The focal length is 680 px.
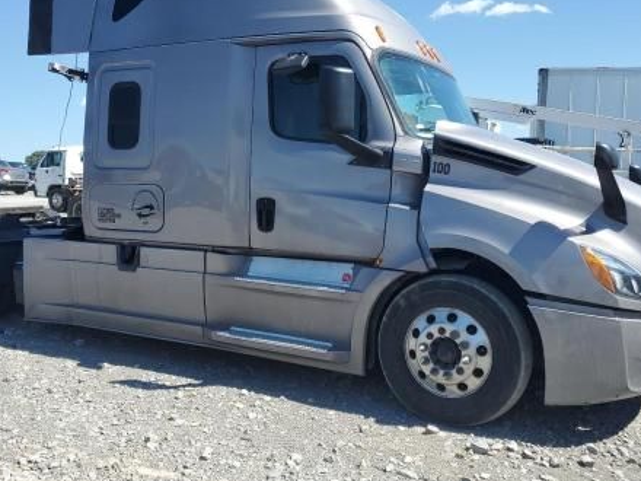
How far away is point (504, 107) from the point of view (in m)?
10.3

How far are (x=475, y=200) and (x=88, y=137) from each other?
11.1ft

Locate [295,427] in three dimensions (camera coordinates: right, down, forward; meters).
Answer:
(-0.16, 1.15, 4.28)

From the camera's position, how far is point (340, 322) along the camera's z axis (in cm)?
473

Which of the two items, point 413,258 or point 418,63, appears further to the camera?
point 418,63

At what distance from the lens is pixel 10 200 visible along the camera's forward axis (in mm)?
29530

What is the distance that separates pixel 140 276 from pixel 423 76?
9.05 ft

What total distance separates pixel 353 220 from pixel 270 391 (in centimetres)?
138

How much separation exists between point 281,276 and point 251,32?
182 centimetres

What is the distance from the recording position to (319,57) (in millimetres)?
4763

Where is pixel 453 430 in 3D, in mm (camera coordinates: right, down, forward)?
(823, 1174, 4343)

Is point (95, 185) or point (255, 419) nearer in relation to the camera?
point (255, 419)

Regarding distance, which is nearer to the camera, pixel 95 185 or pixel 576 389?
pixel 576 389

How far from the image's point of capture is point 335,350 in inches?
186

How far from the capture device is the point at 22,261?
21.3 feet

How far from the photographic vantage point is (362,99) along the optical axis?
464 centimetres

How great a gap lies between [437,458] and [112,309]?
3.05 metres

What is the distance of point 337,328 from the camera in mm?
4746

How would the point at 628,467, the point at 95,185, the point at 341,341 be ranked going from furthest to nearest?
the point at 95,185 > the point at 341,341 > the point at 628,467

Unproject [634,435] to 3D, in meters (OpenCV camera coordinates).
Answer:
(1.92, 1.19, 4.35)

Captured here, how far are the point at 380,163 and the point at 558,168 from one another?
1.12 m

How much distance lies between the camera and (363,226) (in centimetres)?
464

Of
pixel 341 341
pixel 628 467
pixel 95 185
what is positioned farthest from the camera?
pixel 95 185
